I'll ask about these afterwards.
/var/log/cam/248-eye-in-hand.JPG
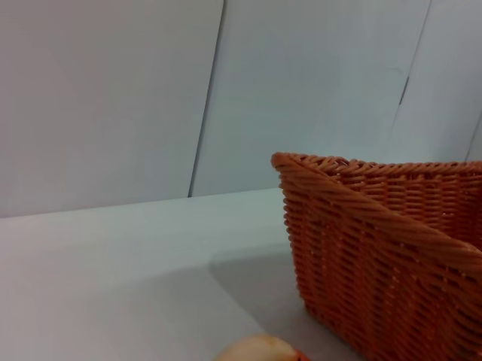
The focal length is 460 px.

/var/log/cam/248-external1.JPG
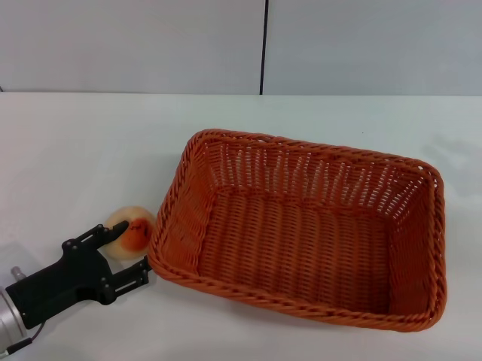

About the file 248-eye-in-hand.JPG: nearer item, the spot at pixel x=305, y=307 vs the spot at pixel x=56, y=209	the spot at pixel x=305, y=307
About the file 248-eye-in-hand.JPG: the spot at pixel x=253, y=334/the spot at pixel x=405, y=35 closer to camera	the spot at pixel x=253, y=334
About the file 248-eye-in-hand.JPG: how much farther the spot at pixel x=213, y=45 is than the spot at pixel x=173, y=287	106 mm
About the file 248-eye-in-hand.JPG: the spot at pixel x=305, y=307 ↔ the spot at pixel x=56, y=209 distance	248 mm
